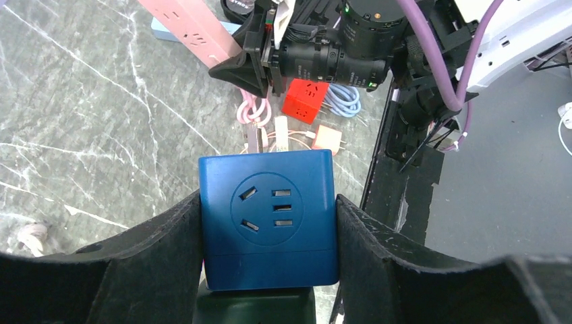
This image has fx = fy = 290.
Distance of the plug located at (267, 190) from the lens? Round it. 12 cm.
Does the plug located at (267, 190) fit in 3 cm of space side to side? Answer yes or no. No.
